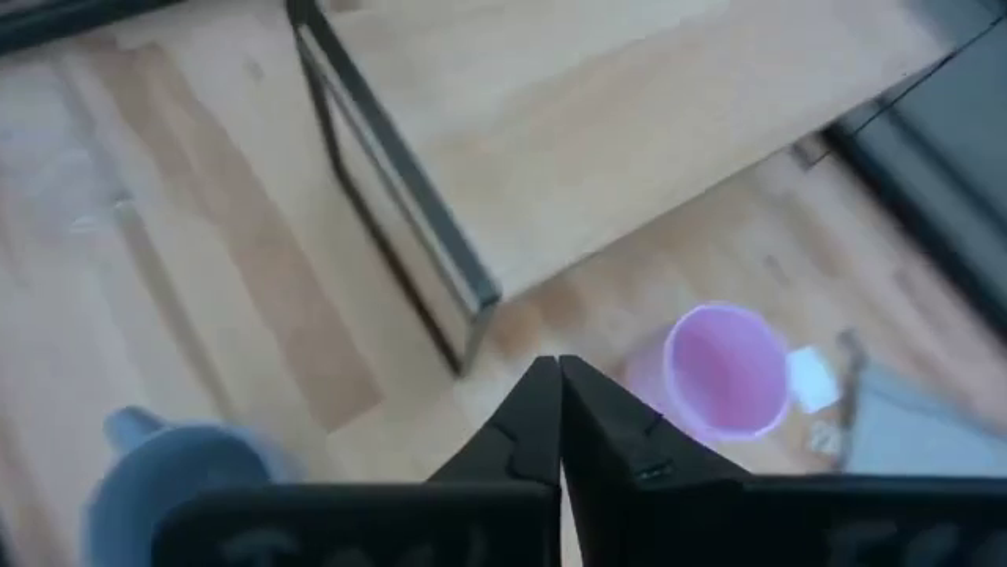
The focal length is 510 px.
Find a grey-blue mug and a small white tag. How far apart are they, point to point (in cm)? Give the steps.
Grey-blue mug: pixel (183, 459), depth ≈ 27.2 cm
Small white tag: pixel (812, 378), depth ≈ 42.2 cm
Offset in the image plane ≈ 42.9 cm
Depth offset = 42.2 - 27.2 = 15.0 cm
Straight-line distance = √(offset in the image plane² + depth offset²) = √(42.9² + 15.0²) = 45.4 cm
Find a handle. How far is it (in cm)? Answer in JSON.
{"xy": [123, 427], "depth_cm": 32.5}
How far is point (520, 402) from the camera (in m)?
0.08
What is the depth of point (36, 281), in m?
0.36
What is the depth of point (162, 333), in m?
0.36
